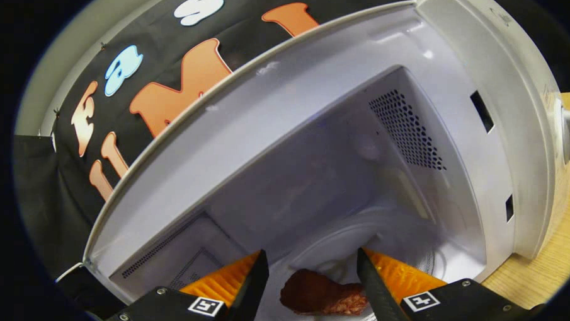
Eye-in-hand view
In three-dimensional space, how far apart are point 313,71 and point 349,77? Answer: Close to 0.5 inches.
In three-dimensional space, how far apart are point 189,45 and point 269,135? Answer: Close to 23.8 inches.
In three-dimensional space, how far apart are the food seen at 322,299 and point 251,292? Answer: Close to 5.7 inches.
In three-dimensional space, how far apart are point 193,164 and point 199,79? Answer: Close to 19.5 inches.
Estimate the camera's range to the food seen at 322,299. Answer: The depth is 7.1 inches.
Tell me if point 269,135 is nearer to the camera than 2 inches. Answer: no
